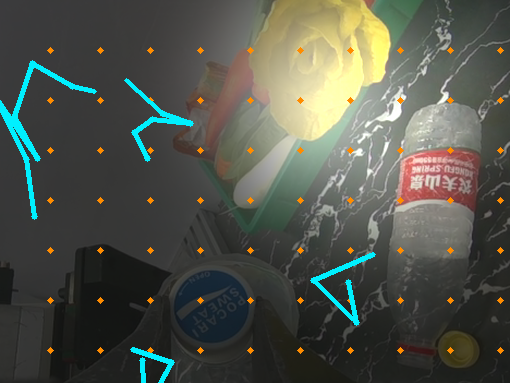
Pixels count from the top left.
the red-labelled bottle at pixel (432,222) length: 225mm
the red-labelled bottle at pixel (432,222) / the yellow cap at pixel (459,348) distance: 111mm
